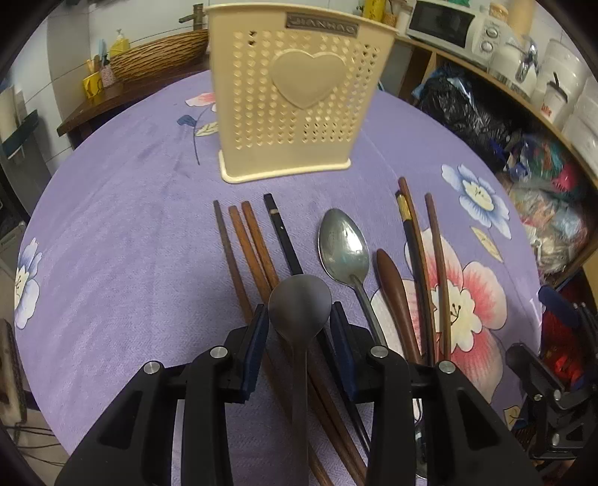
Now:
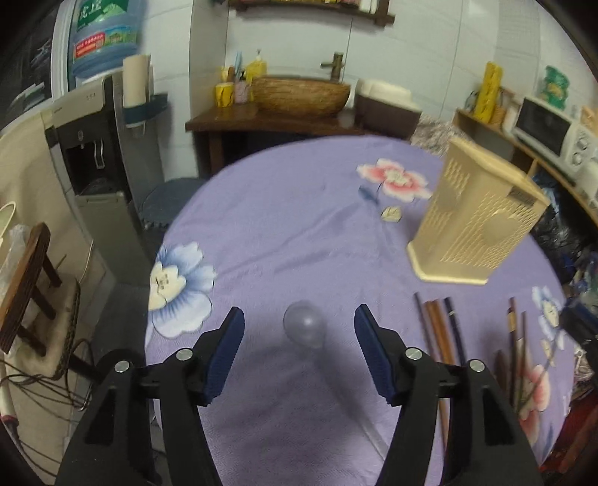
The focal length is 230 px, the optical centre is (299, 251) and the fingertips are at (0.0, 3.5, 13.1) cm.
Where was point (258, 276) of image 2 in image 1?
[64, 243]
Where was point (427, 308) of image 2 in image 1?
[230, 215]
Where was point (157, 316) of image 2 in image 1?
[16, 313]
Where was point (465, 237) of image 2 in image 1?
[251, 105]
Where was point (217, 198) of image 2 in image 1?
[54, 188]
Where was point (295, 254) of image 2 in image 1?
[91, 208]
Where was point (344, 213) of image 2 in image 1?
[151, 148]
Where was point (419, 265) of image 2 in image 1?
[225, 167]
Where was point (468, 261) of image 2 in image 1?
[288, 138]
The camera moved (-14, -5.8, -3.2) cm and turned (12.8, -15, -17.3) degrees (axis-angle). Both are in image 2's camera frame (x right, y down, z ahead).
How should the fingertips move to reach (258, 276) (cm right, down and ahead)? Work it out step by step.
Same point in image 1: (64, 243)
Lens distortion: too large to triangulate
Depth ~ 22.5 cm
Right of the camera = (x - centre x) * depth / focal length = (258 - 299) * 22.5 / 230 = -4.0 cm
Down from the camera = (y - centre y) * depth / focal length = (276 - 251) * 22.5 / 230 = 2.4 cm
Offset = (right, down, depth) - fingertips = (-4.0, 2.4, 22.5) - (0.0, 3.5, 13.1) = (-4.0, -1.1, 9.4) cm
Between the fingers? no
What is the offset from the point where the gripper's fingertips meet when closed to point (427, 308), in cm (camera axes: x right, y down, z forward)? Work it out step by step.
Same point in image 1: (230, 215)
Lens distortion: too large to triangulate
Depth ~ 21.4 cm
Right of the camera ~ 13.6 cm
Down from the camera ~ 6.2 cm
Offset = (right, down, depth) - fingertips = (13.6, 6.2, 21.4) - (0.0, 3.5, 13.1) = (13.6, 2.7, 8.3) cm
Between the fingers? no
